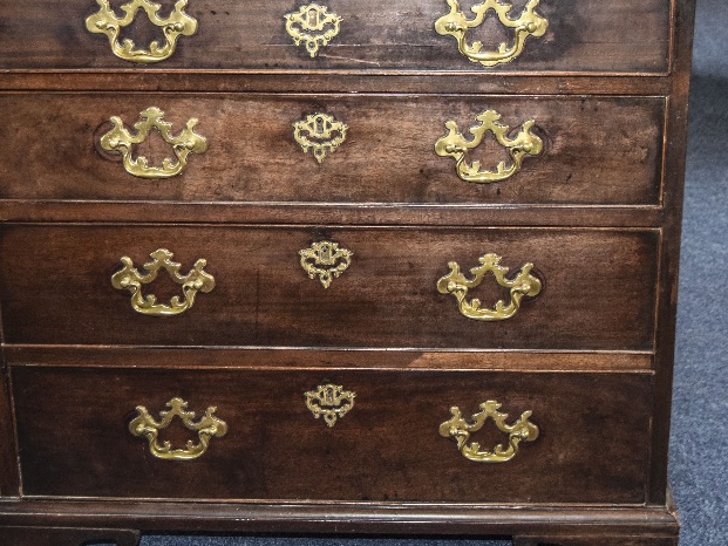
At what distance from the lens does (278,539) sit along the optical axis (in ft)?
6.23

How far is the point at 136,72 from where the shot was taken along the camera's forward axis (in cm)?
153

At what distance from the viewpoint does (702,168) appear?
10.6ft

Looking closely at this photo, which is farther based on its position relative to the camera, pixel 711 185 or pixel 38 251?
pixel 711 185

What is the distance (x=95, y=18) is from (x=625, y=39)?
0.57 meters

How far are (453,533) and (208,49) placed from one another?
0.67 m

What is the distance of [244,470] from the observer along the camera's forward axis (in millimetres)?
1736

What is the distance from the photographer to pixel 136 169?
61.9 inches

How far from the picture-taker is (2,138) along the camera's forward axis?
5.14ft

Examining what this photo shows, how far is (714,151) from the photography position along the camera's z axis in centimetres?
333

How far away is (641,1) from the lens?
1.49m

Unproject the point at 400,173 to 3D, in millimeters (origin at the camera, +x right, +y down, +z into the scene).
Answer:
(41, -111, 1571)

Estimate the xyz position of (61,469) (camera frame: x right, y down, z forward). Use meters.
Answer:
(-0.37, 0.24, 1.74)

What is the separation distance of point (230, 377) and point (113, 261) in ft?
0.65

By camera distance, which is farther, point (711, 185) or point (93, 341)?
point (711, 185)

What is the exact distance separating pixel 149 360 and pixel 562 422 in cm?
50

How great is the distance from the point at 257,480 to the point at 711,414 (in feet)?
2.70

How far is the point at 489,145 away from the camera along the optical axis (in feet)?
5.12

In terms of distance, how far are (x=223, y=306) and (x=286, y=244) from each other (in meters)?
0.11

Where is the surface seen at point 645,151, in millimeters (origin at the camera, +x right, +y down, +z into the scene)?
(311, -134, 1553)

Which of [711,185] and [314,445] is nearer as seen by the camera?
[314,445]
